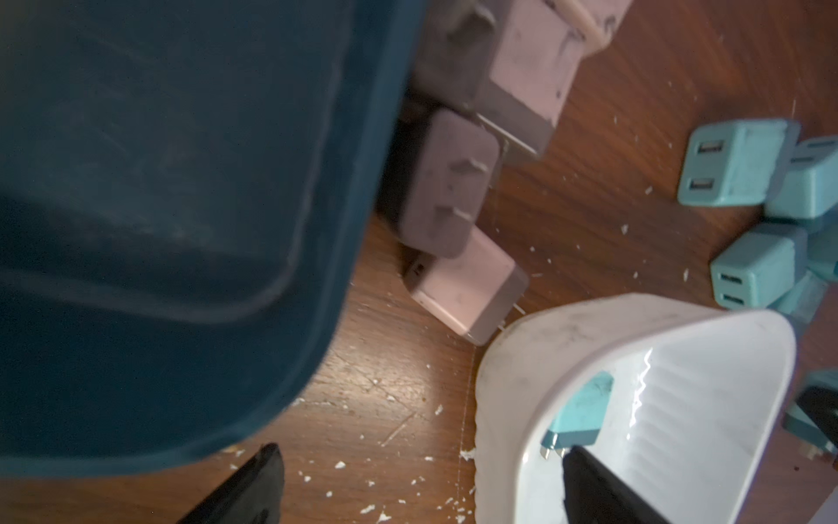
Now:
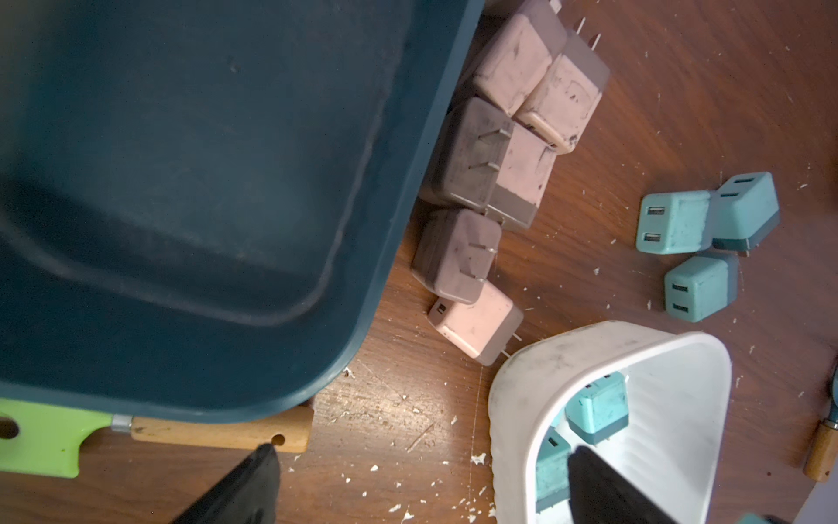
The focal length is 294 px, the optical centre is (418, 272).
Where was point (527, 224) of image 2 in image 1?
[537, 151]
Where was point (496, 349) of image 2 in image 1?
[491, 324]
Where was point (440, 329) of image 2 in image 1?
[416, 296]
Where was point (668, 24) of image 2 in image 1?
out of view
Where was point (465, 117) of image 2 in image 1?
out of view
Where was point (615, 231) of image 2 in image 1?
[652, 176]
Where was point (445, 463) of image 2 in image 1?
[428, 458]
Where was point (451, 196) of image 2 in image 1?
[422, 85]
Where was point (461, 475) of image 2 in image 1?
[448, 472]
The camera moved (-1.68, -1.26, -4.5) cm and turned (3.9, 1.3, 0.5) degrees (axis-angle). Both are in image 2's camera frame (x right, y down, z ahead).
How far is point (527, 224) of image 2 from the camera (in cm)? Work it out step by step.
Match in image 1: (537, 151)
Lens distortion: small
Without the rotation = (537, 151) rotated by (-3.9, -1.3, -0.5) degrees = (526, 174)
Parallax in y = 174 - 224 = -50 px
Pixels from centre = 174 - 272 = -98 px
Depth = (focal length * move down - pixels from centre * move ahead) / parallax = (294 * (-1.26) - (-98) * (-4.5)) / (-50) = (-370.44 - 441) / (-50) = -811.44 / (-50) = 16.2 cm
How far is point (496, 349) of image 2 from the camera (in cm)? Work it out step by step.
Match in image 1: (491, 324)
Lens distortion: small
Without the rotation = (491, 324) rotated by (-3.9, -1.3, -0.5) degrees = (485, 344)
Parallax in x = 485 - 496 = -11 px
Pixels from centre = 485 - 418 = 67 px
Depth = (focal length * move right - pixels from centre * move ahead) / parallax = (294 * (-1.68) - 67 * (-4.5)) / (-11) = (-493.92 - (-301.5)) / (-11) = -192.42 / (-11) = 17.5 cm
